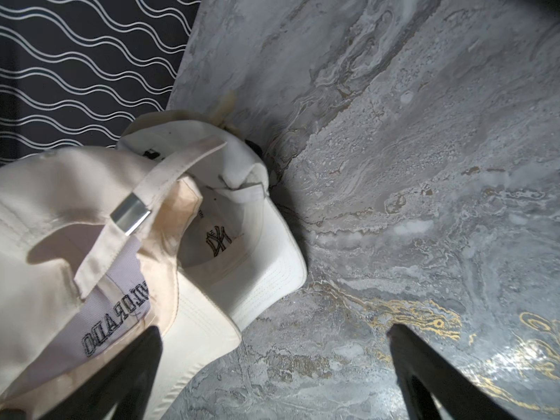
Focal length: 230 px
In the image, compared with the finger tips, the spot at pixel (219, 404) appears lower.
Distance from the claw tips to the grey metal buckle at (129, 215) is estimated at 0.124 m.
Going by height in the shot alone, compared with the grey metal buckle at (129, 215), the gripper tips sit lower.
